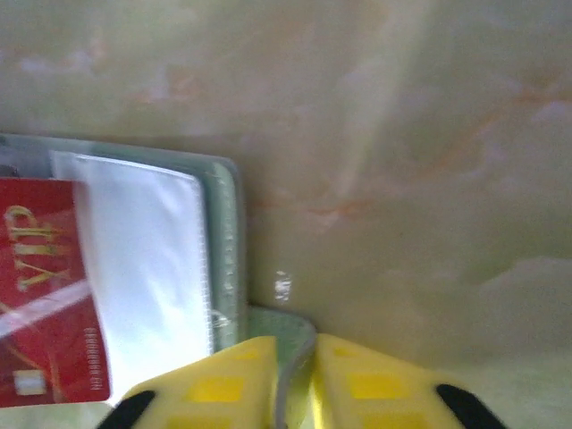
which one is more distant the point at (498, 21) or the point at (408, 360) the point at (408, 360)
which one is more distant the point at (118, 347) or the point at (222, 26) the point at (118, 347)
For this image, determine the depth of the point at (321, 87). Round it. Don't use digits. eight centimetres
